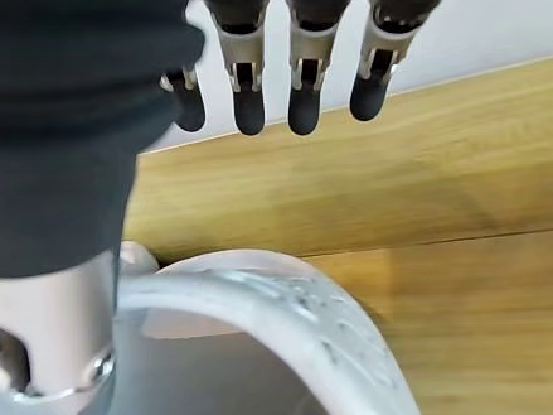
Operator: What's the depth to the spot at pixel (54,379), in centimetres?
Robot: I'd say 8.0 centimetres.
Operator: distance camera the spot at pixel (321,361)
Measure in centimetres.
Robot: About 10.8 centimetres.
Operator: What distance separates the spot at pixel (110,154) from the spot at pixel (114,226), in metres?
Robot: They're about 0.019 metres apart.
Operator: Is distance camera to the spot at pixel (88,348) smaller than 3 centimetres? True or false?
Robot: False.
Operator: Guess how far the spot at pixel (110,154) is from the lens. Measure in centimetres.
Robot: The depth is 5.9 centimetres.
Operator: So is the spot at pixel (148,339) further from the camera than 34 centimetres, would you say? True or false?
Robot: False.
